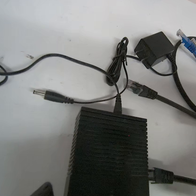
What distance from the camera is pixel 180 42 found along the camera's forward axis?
265 millimetres

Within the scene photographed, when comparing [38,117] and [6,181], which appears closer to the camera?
[6,181]

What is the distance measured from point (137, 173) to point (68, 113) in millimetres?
85

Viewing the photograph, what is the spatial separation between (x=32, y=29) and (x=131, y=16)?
155 millimetres

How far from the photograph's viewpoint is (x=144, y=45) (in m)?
0.21

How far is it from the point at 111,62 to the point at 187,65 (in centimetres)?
14.6

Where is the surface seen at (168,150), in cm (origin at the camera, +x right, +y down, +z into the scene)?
(8.4, 5.9, 17.5)

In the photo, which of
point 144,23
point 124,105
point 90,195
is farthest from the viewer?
point 144,23

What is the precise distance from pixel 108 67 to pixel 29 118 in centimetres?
10.3

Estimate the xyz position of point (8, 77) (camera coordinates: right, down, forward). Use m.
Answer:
(-0.080, -0.018, 0.168)

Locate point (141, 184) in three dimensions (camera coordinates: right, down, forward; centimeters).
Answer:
(3.7, 6.7, 12.7)

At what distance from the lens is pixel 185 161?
175 mm

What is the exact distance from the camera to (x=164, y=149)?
17.4 cm

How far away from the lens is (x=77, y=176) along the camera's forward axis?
0.12 m

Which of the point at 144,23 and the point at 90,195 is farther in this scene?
the point at 144,23

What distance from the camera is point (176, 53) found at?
258 millimetres

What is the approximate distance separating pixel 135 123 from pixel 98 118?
0.04m

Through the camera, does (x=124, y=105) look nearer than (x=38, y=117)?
No

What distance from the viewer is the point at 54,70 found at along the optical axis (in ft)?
0.60

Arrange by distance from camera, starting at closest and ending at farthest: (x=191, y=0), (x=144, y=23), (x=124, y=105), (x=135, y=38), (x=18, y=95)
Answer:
1. (x=18, y=95)
2. (x=124, y=105)
3. (x=135, y=38)
4. (x=144, y=23)
5. (x=191, y=0)

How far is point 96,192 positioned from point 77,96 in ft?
0.30

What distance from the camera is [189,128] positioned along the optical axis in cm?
19.7

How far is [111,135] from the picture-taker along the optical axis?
0.14m
